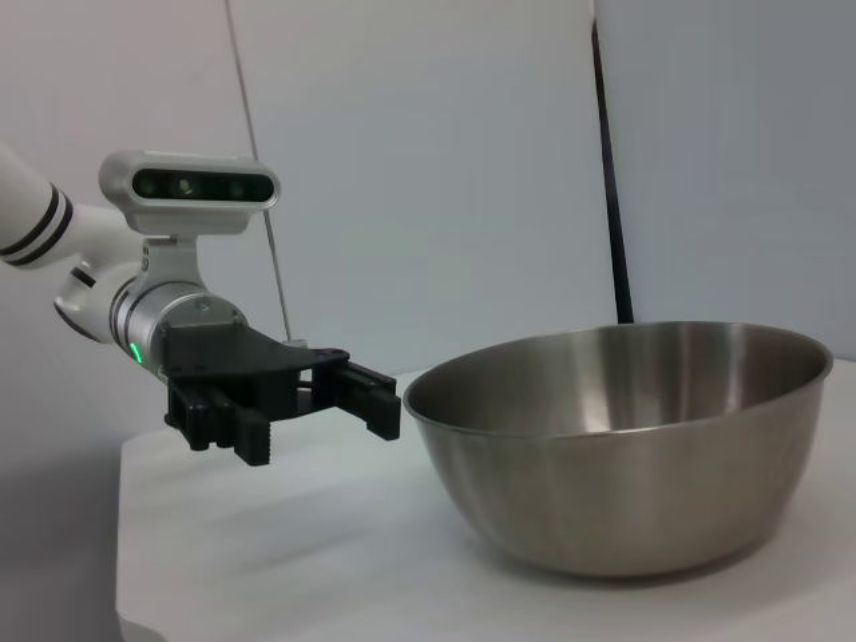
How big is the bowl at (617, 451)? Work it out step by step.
Physical span ≈ 19.1 cm
Edge pixels: (434, 464), (811, 438)
Span in the image = √((811 - 434)² + (464 - 438)²) = 378 px
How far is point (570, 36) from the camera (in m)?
0.935
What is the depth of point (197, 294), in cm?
46.7
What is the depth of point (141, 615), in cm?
46.6
